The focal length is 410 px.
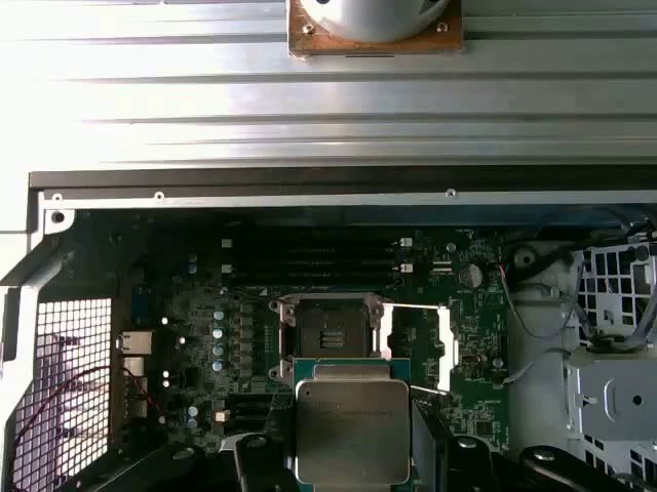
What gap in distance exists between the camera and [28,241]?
194 mm

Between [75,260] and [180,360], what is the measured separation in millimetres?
139

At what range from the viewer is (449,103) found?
0.36 meters

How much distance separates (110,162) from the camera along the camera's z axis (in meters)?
0.36

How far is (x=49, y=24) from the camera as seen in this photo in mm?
378

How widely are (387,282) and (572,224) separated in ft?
0.52

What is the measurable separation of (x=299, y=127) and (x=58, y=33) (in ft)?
0.81

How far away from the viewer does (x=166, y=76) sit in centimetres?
37.1

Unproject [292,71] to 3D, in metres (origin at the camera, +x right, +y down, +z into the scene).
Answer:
(-0.033, -0.164, 0.368)

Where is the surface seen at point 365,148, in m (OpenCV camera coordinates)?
(0.033, -0.091, 0.361)

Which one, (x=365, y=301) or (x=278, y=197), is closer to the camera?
(x=278, y=197)

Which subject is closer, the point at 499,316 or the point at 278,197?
the point at 278,197

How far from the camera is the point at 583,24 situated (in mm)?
364

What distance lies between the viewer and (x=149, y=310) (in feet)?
1.10

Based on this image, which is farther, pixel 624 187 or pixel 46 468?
pixel 46 468

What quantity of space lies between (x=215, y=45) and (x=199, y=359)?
0.925 feet

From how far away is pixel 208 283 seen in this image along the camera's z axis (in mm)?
338

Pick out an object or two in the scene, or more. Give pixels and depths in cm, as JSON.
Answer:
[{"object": "socket", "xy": [329, 333], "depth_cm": 33.0}, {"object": "held chip", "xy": [349, 431], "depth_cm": 14.3}]
